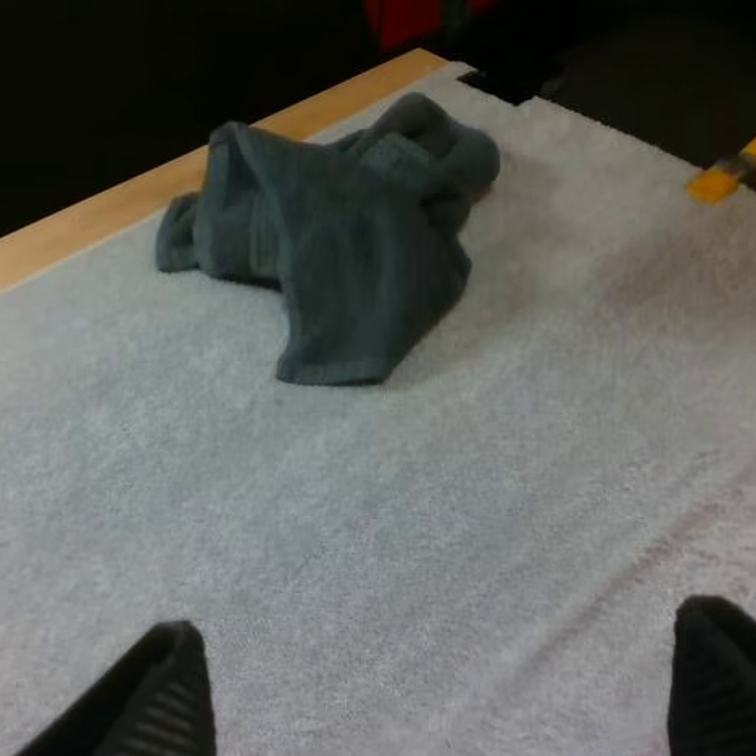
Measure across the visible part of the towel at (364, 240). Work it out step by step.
True size ≈ 13.9 cm
Endpoints: (239, 125), (443, 312)
Size in pixels = √((443 - 239)² + (312 - 125)²) = 277 px
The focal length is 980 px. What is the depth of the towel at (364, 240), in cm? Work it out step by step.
Depth = focal length × true size / size in pixels = 980 × 13.9 / 277 = 49.2 cm
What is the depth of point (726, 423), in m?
0.458
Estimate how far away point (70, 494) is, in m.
0.420
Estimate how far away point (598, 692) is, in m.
0.366
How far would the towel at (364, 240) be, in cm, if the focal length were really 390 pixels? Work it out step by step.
Depth = focal length × true size / size in pixels = 390 × 13.9 / 277 = 19.6 cm
